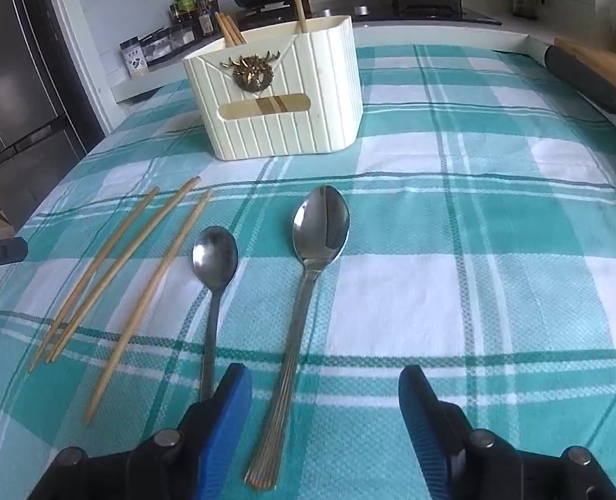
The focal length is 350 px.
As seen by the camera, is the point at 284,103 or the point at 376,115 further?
the point at 376,115

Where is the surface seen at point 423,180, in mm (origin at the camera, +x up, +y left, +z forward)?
(60, -97, 277)

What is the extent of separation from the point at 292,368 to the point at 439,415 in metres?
0.11

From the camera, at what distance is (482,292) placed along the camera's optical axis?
0.617ft

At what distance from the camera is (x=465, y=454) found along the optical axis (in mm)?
59

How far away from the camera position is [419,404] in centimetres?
8.0

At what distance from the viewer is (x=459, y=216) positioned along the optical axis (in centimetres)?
23.9

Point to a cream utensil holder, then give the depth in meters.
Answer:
(278,97), 0.301 meters

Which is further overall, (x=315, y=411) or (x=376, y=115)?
(x=376, y=115)

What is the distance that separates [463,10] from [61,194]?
1.07m

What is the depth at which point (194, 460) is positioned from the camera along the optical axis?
6.4 centimetres

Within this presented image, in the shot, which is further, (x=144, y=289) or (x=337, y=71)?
(x=337, y=71)

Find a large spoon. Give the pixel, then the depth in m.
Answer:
(309,283), 0.218 m

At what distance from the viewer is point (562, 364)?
143 millimetres

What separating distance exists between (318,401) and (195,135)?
1.330 feet

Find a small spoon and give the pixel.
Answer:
[213,277]

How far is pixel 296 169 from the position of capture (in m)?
0.33

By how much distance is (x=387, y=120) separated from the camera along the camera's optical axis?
0.37 m

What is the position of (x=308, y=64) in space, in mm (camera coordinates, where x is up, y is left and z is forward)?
(163, 2, 272)

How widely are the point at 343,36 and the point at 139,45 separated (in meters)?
0.79
